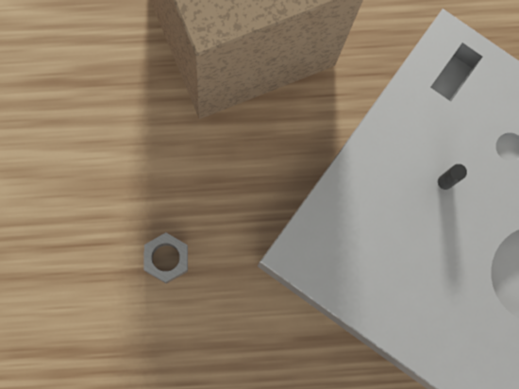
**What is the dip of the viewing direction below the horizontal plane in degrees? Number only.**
80

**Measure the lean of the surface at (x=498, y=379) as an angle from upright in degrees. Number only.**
90

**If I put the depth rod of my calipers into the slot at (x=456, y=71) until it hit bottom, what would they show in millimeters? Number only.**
19

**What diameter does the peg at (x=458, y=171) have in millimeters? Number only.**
7

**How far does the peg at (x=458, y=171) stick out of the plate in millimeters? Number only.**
24

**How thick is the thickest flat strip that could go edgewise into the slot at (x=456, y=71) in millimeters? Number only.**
11

